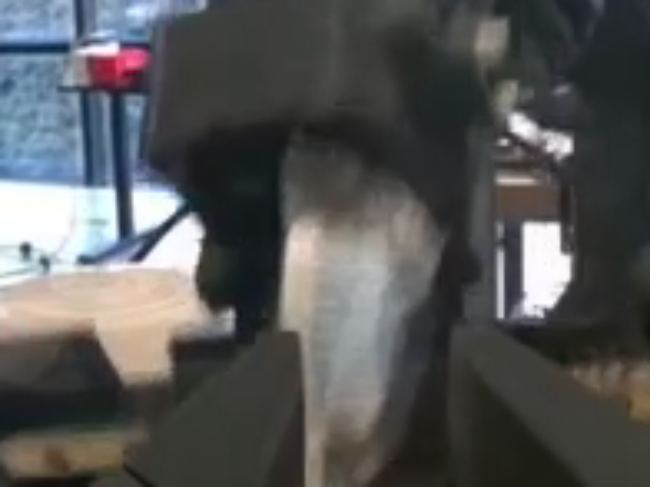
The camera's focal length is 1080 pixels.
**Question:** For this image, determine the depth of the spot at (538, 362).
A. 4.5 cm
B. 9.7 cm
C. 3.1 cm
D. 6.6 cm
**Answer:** B

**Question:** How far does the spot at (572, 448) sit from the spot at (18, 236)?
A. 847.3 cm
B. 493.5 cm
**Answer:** B

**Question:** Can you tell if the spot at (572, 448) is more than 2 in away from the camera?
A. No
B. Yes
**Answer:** B

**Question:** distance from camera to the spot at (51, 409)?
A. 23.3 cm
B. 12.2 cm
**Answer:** A

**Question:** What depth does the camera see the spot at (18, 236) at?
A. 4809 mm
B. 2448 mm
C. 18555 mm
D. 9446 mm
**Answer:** A

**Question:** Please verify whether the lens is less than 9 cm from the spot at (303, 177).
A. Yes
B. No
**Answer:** B

